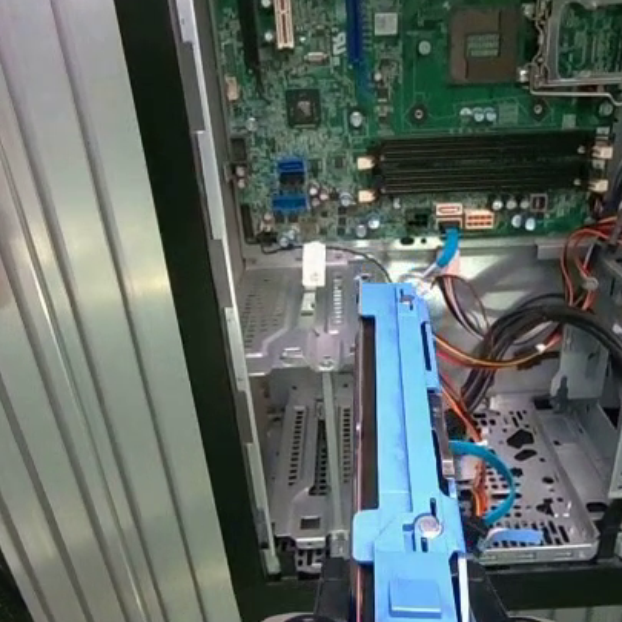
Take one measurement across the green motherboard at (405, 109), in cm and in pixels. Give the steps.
Actual size ≈ 24.3 cm
Endpoints: (228, 109), (615, 109)
Apparent size = 615 − 228 = 387 px
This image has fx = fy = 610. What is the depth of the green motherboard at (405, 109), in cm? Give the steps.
Distance from the camera = focal length × actual size ÷ apparent size = 610 × 24.3 ÷ 387 = 38.3 cm
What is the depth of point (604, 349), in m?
0.416
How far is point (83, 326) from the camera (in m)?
0.469
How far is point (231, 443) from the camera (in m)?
0.305
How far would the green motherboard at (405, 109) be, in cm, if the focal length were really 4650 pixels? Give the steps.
Distance from the camera = focal length × actual size ÷ apparent size = 4650 × 24.3 ÷ 387 = 292.0 cm
